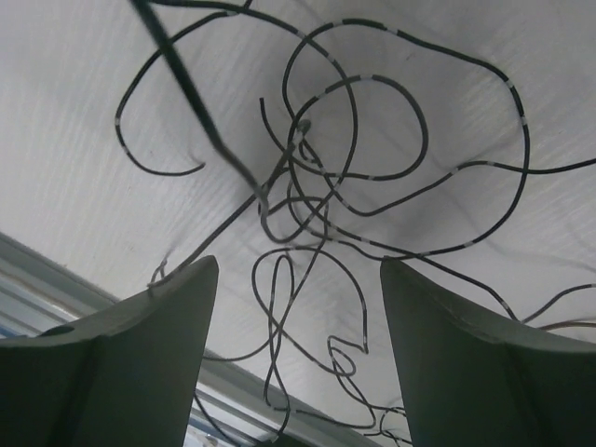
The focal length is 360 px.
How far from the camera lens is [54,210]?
17.3 cm

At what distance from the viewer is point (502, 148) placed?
12.1cm

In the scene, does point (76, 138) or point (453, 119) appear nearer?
point (453, 119)

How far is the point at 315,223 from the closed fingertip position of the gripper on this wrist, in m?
0.022

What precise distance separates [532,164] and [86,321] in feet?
0.464

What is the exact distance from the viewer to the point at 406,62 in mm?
110

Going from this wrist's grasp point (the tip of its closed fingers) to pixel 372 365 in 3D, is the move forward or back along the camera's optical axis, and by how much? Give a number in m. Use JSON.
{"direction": "forward", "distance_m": 0.057}

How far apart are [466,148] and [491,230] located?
0.123ft

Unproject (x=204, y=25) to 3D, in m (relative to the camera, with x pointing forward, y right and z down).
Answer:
(0.113, -0.030, -0.063)

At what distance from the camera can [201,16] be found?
111mm

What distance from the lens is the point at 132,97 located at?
0.430 feet

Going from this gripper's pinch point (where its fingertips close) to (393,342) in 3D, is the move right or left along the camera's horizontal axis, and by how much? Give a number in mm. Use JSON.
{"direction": "right", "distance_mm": 36}

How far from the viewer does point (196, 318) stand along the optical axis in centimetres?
12.4

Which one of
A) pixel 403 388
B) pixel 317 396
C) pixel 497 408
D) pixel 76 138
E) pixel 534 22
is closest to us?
pixel 497 408

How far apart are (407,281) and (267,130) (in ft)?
0.233

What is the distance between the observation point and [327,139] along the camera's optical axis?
129 mm

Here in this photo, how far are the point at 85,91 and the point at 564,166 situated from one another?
0.171 m

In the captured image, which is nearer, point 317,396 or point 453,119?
point 453,119

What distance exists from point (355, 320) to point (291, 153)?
0.315 feet

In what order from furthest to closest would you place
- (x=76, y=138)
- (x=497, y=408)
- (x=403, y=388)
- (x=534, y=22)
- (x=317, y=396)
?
(x=317, y=396) > (x=76, y=138) > (x=403, y=388) > (x=534, y=22) > (x=497, y=408)

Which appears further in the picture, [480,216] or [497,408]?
[480,216]

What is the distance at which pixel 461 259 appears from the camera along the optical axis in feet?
0.495

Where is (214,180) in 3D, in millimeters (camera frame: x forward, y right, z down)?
(147, -34, -20)

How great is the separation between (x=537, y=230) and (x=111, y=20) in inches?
6.58

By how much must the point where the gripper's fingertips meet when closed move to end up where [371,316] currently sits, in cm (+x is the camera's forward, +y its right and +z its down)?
(3.2, 3.7, 2.6)

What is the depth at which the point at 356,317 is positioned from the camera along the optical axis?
0.184 m

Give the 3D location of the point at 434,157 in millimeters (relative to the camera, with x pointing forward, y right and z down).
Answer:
(127, 47, -25)
